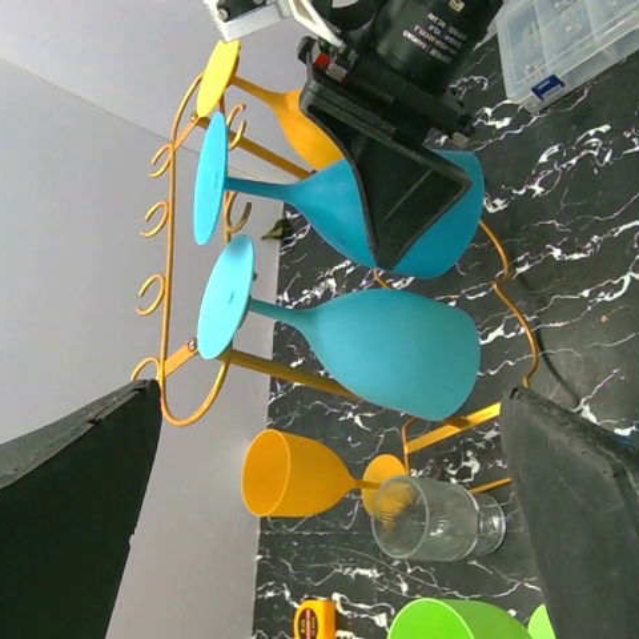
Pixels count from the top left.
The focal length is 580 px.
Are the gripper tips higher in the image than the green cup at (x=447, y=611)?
yes
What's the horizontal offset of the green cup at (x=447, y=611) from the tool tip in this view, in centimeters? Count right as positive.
+7.8
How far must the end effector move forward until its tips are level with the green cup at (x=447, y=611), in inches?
0.7
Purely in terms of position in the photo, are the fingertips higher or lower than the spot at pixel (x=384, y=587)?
higher
